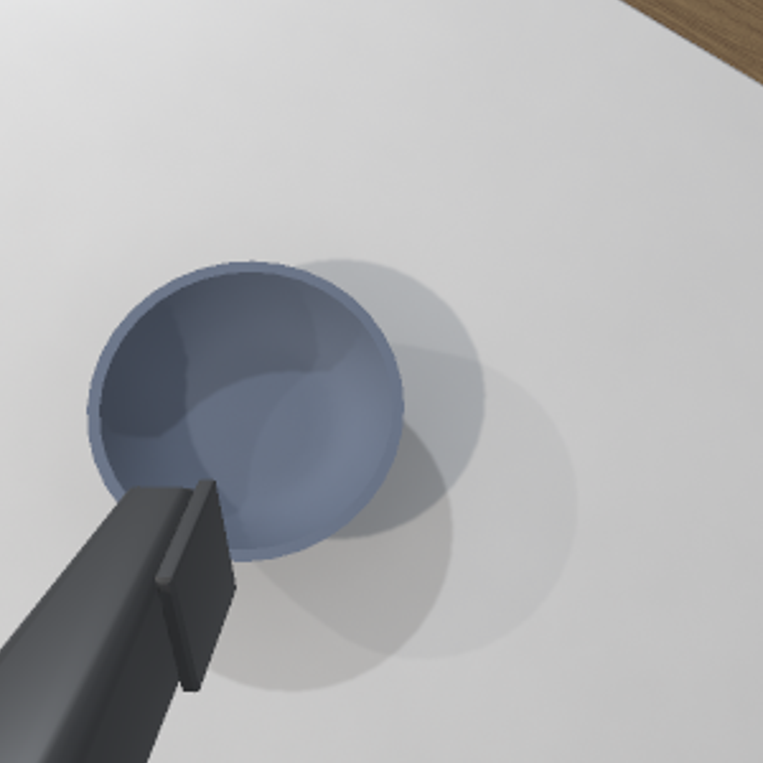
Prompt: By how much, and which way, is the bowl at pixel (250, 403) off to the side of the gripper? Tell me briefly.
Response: Should be 10.1 cm to the left.

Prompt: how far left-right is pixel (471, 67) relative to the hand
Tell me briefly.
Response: Should be 4.7 cm to the left.

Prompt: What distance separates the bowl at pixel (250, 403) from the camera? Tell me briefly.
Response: Depth: 32.4 cm.

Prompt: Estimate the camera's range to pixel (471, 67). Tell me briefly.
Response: It's about 36.6 cm away.

